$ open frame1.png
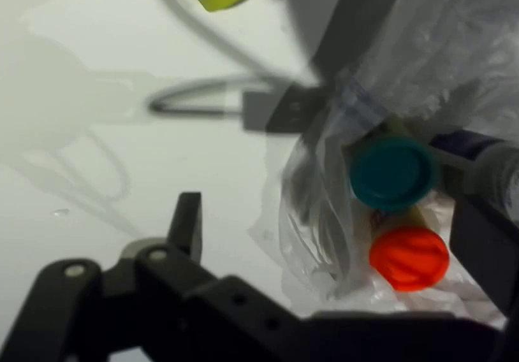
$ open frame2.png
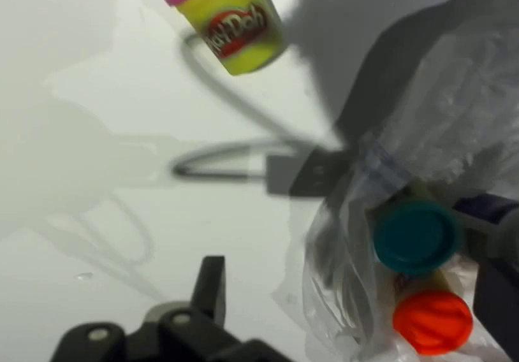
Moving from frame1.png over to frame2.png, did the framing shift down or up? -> up
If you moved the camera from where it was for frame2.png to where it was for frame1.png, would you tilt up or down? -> down
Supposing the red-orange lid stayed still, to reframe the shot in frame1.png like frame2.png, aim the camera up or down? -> up
